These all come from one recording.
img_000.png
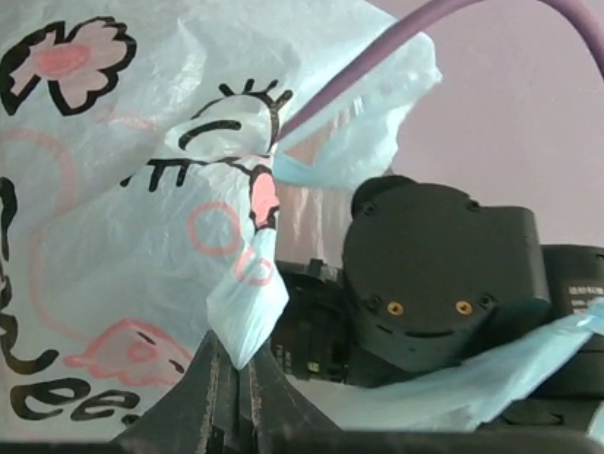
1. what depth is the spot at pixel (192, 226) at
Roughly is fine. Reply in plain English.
Relative to the camera, the spot at pixel (192, 226) sits at a depth of 15 cm.
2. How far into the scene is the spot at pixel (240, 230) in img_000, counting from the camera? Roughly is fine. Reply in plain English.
The camera sees the spot at pixel (240, 230) in img_000 at a depth of 14 cm.
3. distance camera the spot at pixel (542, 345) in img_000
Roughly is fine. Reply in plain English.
Along the camera's viewing axis, the spot at pixel (542, 345) in img_000 is 21 cm out.
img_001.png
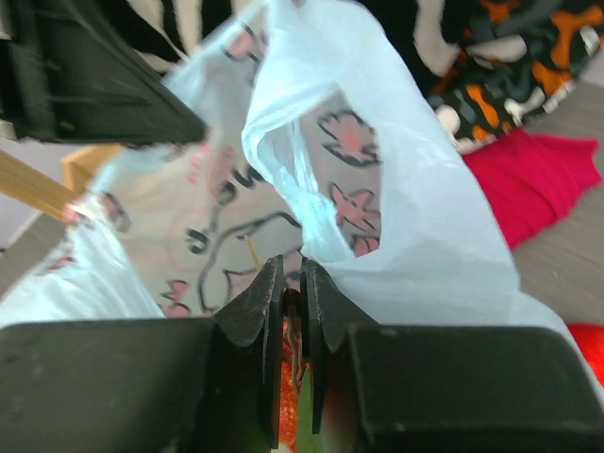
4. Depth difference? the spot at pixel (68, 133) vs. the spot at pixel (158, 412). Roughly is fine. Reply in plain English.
The distance from the camera to the spot at pixel (68, 133) exceeds that to the spot at pixel (158, 412) by 17 cm.
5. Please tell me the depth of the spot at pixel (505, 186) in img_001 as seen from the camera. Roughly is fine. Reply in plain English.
The camera is separated from the spot at pixel (505, 186) in img_001 by 40 cm.
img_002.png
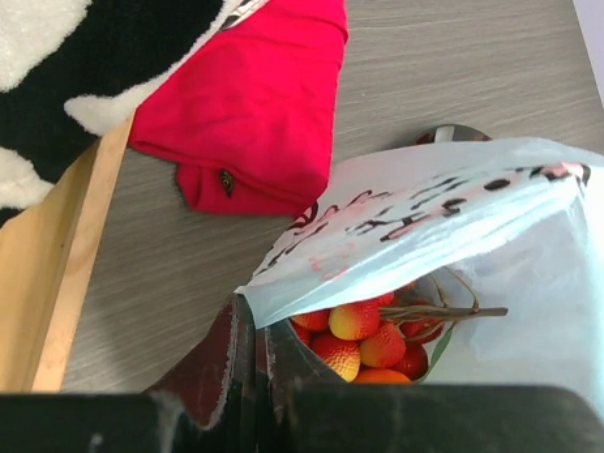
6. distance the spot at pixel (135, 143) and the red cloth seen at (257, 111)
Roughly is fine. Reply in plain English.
Measured in 3D, the distance from the spot at pixel (135, 143) to the red cloth seen at (257, 111) is 11 cm.
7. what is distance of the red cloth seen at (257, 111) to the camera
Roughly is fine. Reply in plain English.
The red cloth seen at (257, 111) sits 42 cm from the camera.
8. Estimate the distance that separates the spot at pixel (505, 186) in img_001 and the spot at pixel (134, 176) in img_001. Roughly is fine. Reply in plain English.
The distance from the spot at pixel (505, 186) in img_001 to the spot at pixel (134, 176) in img_001 is 37 cm.
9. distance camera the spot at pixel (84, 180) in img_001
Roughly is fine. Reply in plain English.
Relative to the camera, the spot at pixel (84, 180) in img_001 sits at a depth of 56 cm.
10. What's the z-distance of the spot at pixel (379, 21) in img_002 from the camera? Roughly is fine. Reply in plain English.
From the lens, the spot at pixel (379, 21) in img_002 is about 54 cm away.
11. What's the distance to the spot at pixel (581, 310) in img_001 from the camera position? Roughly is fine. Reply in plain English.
In camera coordinates, the spot at pixel (581, 310) in img_001 has a depth of 37 cm.
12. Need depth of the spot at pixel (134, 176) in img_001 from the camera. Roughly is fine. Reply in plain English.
The distance between the lens and the spot at pixel (134, 176) in img_001 is 21 cm.
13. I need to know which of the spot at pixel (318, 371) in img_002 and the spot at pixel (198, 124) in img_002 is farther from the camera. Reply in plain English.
Between the spot at pixel (318, 371) in img_002 and the spot at pixel (198, 124) in img_002, the greater distance from the camera belongs to the spot at pixel (198, 124) in img_002.
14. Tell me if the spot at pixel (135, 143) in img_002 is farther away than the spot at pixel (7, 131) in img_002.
Yes
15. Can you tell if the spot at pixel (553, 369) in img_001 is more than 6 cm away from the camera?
No
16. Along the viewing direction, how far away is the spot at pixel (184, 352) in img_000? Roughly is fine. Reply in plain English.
The range from the camera to the spot at pixel (184, 352) in img_000 is 16 cm.
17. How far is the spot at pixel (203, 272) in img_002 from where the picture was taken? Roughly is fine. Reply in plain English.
From where the picture was taken, the spot at pixel (203, 272) in img_002 is about 40 cm away.
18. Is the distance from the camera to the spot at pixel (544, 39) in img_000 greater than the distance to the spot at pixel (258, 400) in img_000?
Yes
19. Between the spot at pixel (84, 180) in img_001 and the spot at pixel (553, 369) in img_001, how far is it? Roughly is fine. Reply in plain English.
From the spot at pixel (553, 369) in img_001 to the spot at pixel (84, 180) in img_001 it is 64 cm.
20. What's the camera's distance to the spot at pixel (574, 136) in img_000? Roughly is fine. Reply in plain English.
The image puts the spot at pixel (574, 136) in img_000 at a depth of 75 cm.
